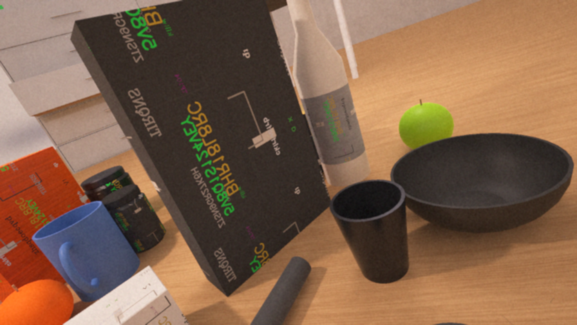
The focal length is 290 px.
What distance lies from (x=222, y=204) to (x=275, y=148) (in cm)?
9.3

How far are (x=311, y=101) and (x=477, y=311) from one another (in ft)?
1.001

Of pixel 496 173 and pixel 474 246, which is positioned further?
pixel 496 173

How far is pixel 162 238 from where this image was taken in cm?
50.7

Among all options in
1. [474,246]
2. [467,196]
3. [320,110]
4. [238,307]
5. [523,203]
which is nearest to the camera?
[523,203]

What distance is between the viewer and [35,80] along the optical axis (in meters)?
1.288

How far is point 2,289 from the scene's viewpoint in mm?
430

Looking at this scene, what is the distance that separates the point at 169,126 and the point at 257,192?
124 mm

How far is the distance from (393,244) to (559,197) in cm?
14.0

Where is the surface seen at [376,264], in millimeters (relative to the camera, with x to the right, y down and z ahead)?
(79, 92, 262)

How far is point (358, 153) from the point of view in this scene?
0.450 meters

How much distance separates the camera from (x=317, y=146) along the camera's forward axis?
18.27 inches

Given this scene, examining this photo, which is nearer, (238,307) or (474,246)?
(474,246)

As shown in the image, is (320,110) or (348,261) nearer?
(348,261)

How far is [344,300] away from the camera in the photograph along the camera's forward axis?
0.893 ft

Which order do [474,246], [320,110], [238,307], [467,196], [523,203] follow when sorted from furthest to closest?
[320,110]
[467,196]
[238,307]
[474,246]
[523,203]

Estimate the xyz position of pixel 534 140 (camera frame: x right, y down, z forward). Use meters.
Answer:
(0.258, -0.023, 0.305)

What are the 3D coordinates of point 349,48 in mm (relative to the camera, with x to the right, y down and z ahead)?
(270, -499, 1277)

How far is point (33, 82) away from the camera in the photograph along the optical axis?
50.55 inches

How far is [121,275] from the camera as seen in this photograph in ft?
1.381

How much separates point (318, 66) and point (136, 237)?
1.288 feet

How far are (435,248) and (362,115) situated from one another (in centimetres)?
53.6

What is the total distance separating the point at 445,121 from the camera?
0.436m
